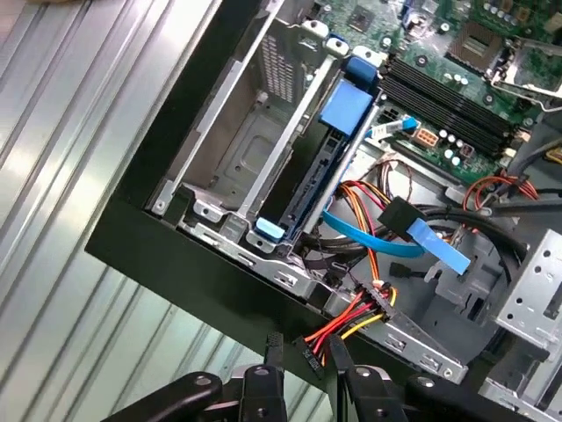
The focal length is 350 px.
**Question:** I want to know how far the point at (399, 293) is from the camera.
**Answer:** The camera is 35.2cm from the point at (399, 293).

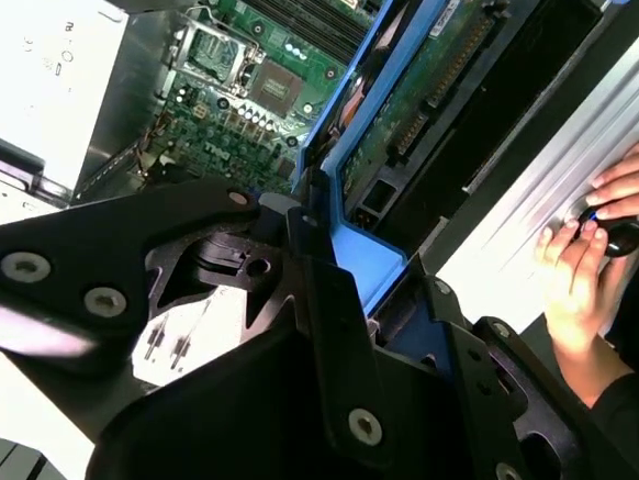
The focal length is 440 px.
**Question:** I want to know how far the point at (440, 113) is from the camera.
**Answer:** The camera is 12.0cm from the point at (440, 113).

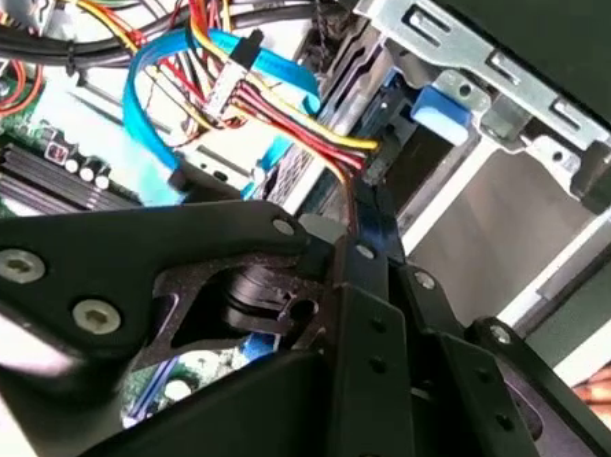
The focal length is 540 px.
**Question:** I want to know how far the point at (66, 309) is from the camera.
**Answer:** The camera is 7.0cm from the point at (66, 309).

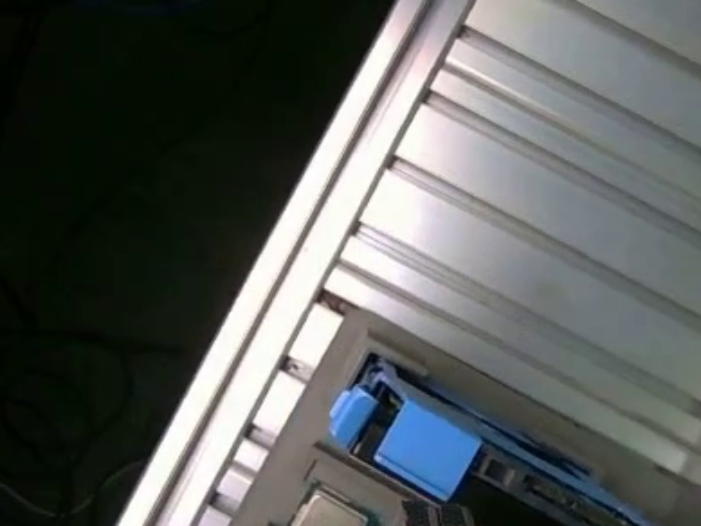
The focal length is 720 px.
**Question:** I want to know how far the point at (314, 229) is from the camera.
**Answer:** The camera is 37.8cm from the point at (314, 229).

